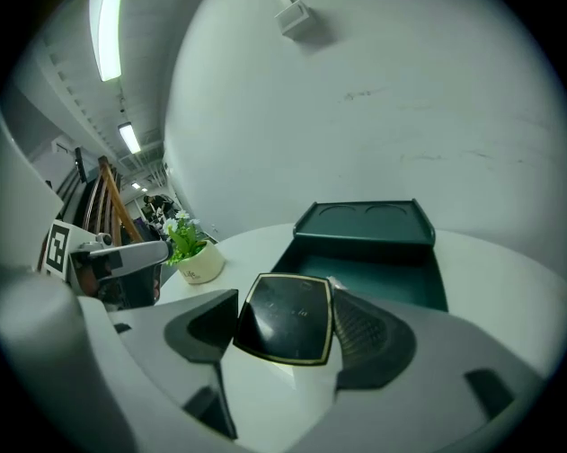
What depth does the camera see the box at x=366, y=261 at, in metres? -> 0.225 m
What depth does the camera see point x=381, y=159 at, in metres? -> 0.247 m
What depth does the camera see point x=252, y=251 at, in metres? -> 0.381 m
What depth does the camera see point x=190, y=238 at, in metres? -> 0.298 m
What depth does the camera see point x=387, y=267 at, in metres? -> 0.200 m
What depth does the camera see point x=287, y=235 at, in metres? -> 0.398 m
